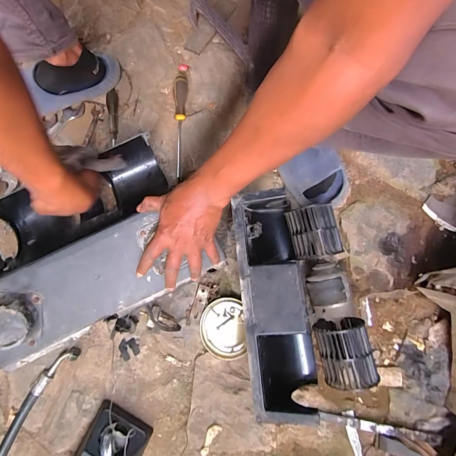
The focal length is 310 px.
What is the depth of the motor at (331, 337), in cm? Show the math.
Opposite edges: (308, 206), (354, 391)
Real size ≈ 33.2 cm
Size in pixels = √((354 − 308)² + (391 − 206)²) = 191 px
Distance = focal length × real size / size in pixels = 310 × 33.2 / 191 = 53.9 cm
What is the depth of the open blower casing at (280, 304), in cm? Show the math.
Opposite edges: (262, 190), (288, 423)
Real size ≈ 40.2 cm
Size in pixels = √((288 − 262)² + (423 − 190)²) = 234 px
Distance = focal length × real size / size in pixels = 310 × 40.2 / 234 = 53.3 cm
